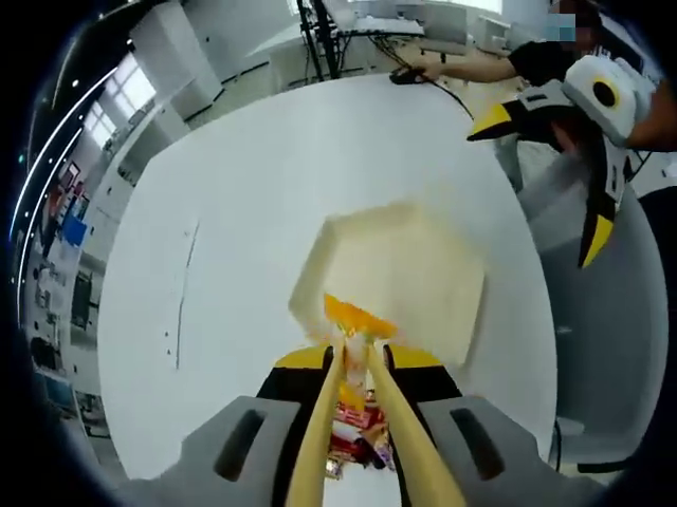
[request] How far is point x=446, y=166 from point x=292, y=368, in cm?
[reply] 34.7
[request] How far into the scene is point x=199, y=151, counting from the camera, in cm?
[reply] 49.5
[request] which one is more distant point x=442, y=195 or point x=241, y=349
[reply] point x=442, y=195
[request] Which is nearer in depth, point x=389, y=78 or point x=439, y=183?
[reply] point x=439, y=183
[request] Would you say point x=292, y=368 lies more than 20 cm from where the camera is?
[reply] no
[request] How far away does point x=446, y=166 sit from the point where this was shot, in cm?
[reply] 32.0
